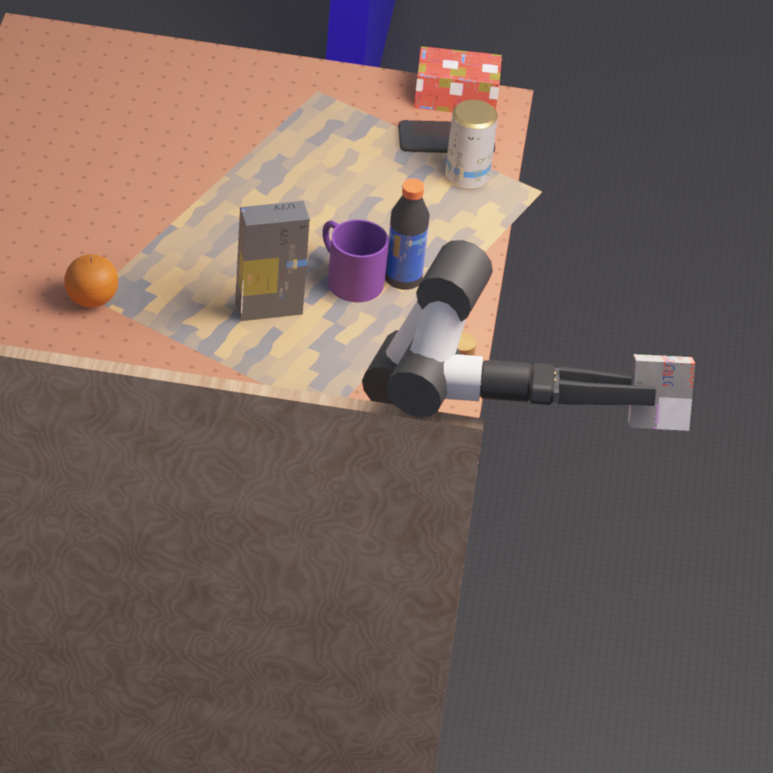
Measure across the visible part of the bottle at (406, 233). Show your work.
Real size ≈ 5.3 cm
Opposite edges: (389, 232), (427, 236)
Size in pixels = sqrt((427 - 389)^2 + (236 - 232)^2) = 38 px
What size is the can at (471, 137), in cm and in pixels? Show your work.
Real size ≈ 13.3 cm
Opposite edges: (465, 189), (477, 100)
Size in pixels = sqrt((477 - 465)^2 + (189 - 100)^2) = 90 px
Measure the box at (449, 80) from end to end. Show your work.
Real size ≈ 12.3 cm
Opposite edges: (417, 77), (498, 86)
Size in pixels = sqrt((498 - 417)^2 + (86 - 77)^2) = 81 px
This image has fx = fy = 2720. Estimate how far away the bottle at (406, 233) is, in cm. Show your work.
Distance from the camera = focal length * real size / size in pixels = 2720 * 5.3 / 38 = 379.4 cm
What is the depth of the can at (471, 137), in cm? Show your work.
Distance from the camera = focal length * real size / size in pixels = 2720 * 13.3 / 90 = 402.0 cm
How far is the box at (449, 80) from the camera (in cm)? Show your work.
Distance from the camera = focal length * real size / size in pixels = 2720 * 12.3 / 81 = 413.0 cm
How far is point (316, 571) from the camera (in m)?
3.632
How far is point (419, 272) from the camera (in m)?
3.818
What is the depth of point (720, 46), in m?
5.574
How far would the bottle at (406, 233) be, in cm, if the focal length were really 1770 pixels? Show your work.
Distance from the camera = focal length * real size / size in pixels = 1770 * 5.3 / 38 = 246.9 cm
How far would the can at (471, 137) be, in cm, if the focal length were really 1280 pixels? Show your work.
Distance from the camera = focal length * real size / size in pixels = 1280 * 13.3 / 90 = 189.2 cm
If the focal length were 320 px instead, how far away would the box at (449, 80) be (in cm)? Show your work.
Distance from the camera = focal length * real size / size in pixels = 320 * 12.3 / 81 = 48.6 cm
